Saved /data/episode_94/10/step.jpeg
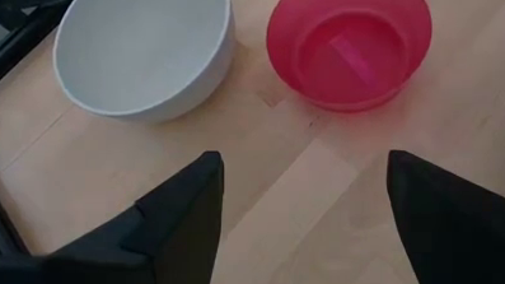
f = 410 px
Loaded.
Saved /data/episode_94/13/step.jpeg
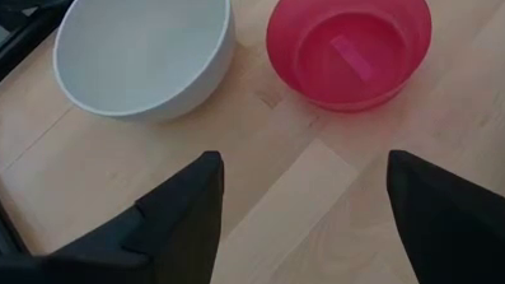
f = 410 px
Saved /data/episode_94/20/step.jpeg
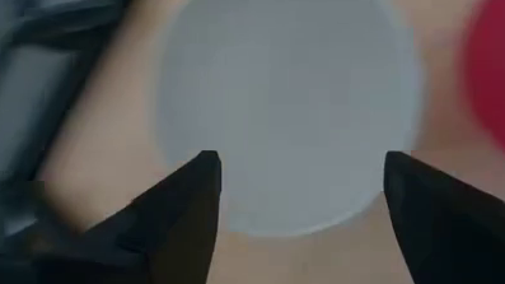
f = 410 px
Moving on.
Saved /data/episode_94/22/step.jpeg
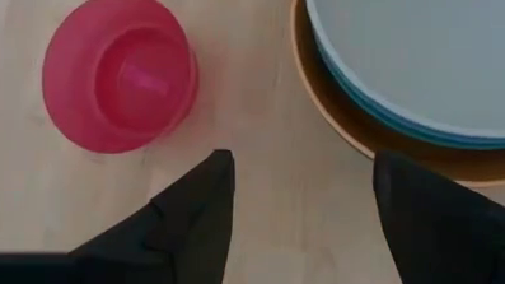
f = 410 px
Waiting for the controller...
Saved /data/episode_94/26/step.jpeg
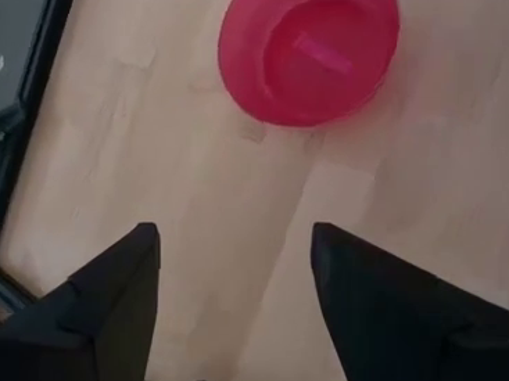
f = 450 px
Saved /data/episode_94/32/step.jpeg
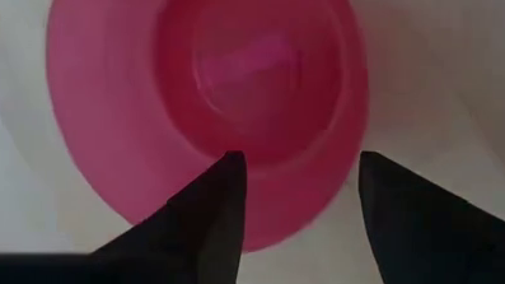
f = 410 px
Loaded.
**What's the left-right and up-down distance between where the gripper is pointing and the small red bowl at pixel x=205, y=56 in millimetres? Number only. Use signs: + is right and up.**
(-38, 12)

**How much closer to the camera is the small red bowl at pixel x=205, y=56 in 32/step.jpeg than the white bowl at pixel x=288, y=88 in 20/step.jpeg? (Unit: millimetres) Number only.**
110

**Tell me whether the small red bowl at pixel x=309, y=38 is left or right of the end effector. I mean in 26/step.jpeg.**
right

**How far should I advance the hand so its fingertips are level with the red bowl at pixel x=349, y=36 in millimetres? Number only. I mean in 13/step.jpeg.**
244

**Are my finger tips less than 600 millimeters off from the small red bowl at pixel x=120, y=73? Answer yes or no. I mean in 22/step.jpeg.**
yes

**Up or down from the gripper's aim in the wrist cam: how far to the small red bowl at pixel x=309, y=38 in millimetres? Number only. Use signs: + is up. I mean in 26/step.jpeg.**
33

